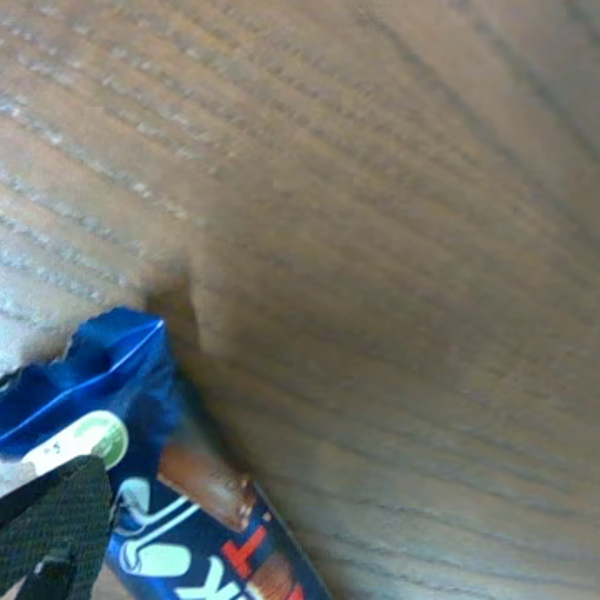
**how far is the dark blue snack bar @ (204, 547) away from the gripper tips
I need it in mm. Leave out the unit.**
31

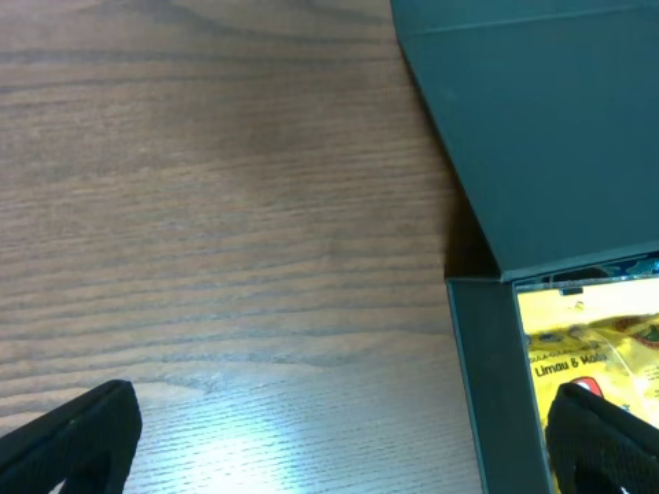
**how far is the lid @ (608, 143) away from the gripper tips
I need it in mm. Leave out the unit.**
241

